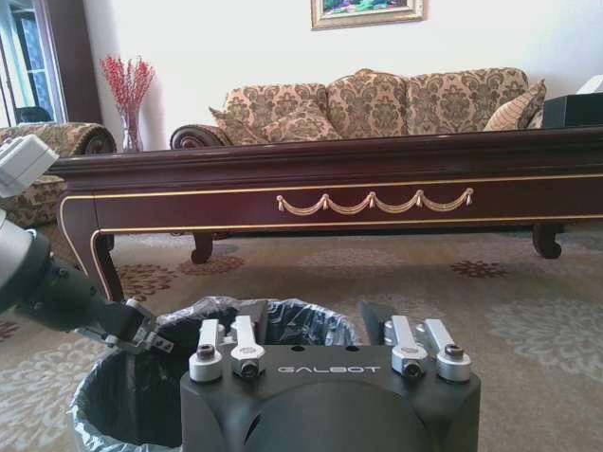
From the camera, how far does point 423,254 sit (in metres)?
1.676

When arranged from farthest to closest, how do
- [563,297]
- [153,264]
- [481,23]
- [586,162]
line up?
[481,23]
[153,264]
[563,297]
[586,162]

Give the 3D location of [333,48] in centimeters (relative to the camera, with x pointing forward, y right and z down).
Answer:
(275.1, 23.5, -131.5)

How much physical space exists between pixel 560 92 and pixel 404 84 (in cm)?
111.2

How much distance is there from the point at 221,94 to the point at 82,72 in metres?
1.081

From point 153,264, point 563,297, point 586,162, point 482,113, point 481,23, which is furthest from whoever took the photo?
point 481,23

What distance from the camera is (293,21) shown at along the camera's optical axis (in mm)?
2740

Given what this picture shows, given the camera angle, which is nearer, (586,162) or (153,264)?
(586,162)

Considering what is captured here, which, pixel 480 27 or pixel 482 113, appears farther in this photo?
pixel 480 27

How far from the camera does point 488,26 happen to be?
8.491 ft

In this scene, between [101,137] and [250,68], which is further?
[250,68]

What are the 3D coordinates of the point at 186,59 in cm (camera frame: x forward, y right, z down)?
(289.5, -90.2, -130.9)

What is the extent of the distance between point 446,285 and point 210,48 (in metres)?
2.522

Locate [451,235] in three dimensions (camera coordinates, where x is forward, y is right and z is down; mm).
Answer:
(1979, 799, 51)

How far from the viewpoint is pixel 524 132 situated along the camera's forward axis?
773 mm

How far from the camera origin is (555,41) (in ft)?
8.380

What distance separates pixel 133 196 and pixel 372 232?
1416 mm

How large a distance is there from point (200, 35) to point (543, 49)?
2481mm

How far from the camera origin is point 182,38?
2.864 m

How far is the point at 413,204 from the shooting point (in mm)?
871

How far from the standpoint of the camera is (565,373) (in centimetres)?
78.0

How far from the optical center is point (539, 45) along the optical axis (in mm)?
2572

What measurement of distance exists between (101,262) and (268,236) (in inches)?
47.55
